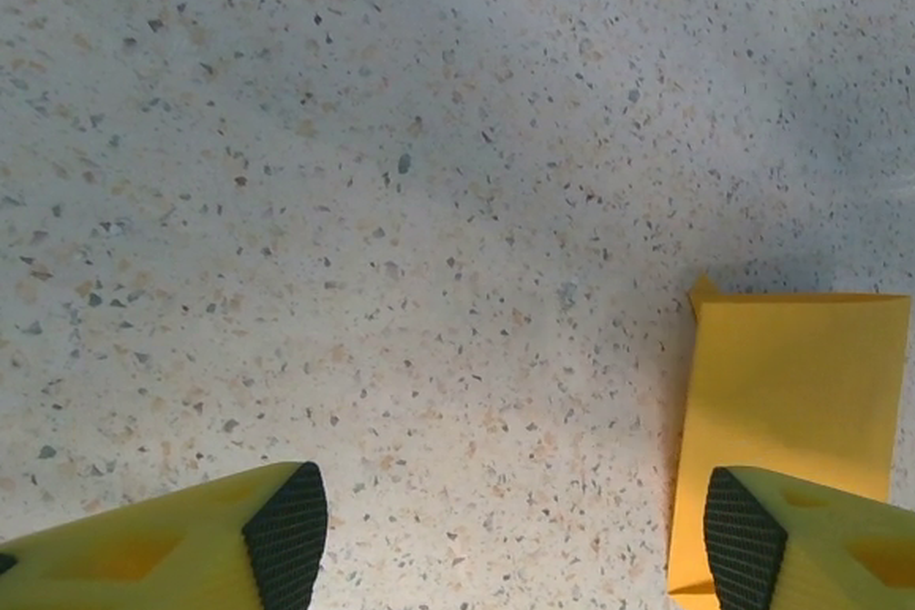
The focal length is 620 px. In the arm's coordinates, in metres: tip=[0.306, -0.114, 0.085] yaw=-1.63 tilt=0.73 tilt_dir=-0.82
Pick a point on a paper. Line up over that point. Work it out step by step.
Paper: pixel (790, 397)
Going straight down, the gripper lands at: (361, 411)
Gap right in the picture ~ 0.141 m
Gap up in the picture ~ -0.005 m (as if seen from straight overhead; perspective puts the point's pixel above the landing spot)
Picture right, in the arm's axes = (cos(yaw), sin(yaw)) = (cos(-1.63), sin(-1.63)) = (-0.059, -0.998)
Picture up, in the arm's axes = (-sin(yaw), cos(yaw)) = (0.998, -0.059)
Move = gap right * picture right + gap up * picture up = 0.141 * (-0.059, -0.998) + (-0.005) * (0.998, -0.059) = (-0.013, -0.140) m
Target = tip + move = (0.306, -0.114) + (-0.013, -0.140) = (0.293, -0.254) m
Length of the move = sqrt((-0.013)**2 + (-0.140)**2) = 0.141 m
Lined up before moving (within 0.02 m)? 0.141 >= 0.02, so no
